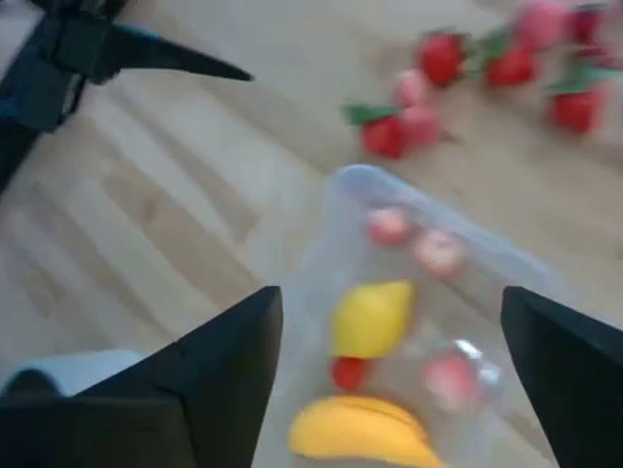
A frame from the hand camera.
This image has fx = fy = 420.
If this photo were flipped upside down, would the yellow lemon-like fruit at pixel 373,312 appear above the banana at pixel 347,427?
no

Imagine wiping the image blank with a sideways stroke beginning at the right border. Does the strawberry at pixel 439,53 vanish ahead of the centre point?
yes

